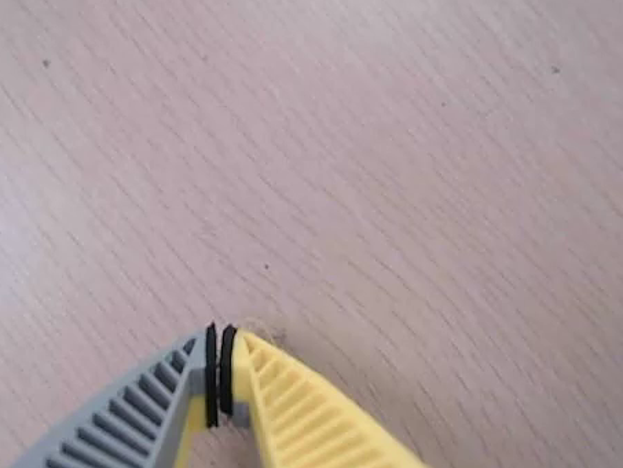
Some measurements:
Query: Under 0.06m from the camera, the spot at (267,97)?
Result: no
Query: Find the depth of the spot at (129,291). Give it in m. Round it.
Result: Somewhere near 0.14m.
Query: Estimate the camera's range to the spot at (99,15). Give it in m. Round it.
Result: The camera is 0.14m from the spot at (99,15).
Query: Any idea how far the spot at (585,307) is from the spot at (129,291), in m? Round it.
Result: Close to 0.10m.
